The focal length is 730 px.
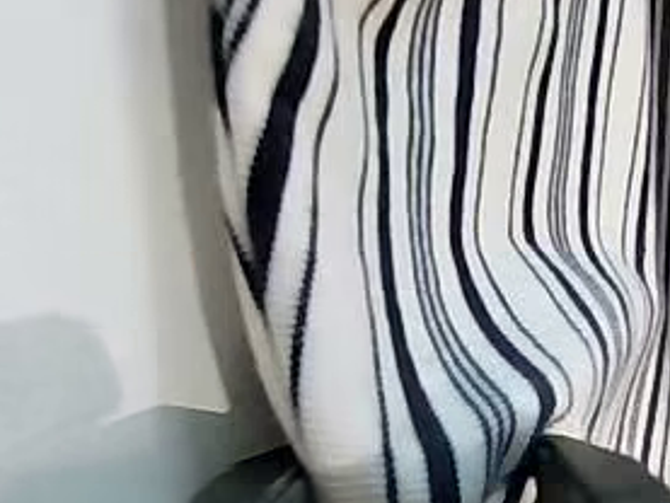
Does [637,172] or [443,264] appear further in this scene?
[637,172]

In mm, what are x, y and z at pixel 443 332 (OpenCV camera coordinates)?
(14, 10, 95)

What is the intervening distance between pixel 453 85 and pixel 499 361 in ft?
0.132

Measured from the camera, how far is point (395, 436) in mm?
84

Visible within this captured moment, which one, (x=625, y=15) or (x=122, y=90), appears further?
(x=625, y=15)

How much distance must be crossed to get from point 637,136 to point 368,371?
0.090 m

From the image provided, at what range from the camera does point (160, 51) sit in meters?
0.093

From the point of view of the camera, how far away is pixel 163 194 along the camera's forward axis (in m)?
0.090

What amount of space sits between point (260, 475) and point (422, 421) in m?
0.020

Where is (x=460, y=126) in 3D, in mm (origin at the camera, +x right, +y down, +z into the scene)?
(19, -18, 111)

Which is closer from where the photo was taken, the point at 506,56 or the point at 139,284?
the point at 139,284

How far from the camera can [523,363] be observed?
0.340 feet

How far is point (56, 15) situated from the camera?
8.9 cm

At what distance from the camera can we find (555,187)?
128 millimetres

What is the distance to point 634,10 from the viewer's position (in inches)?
5.82

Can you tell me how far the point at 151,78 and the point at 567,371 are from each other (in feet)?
0.227

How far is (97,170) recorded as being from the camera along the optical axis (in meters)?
0.088

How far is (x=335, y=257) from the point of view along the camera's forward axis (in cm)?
8.8

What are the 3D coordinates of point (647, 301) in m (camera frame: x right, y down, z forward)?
(0.062, 0.009, 0.141)

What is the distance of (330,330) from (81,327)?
0.086 ft
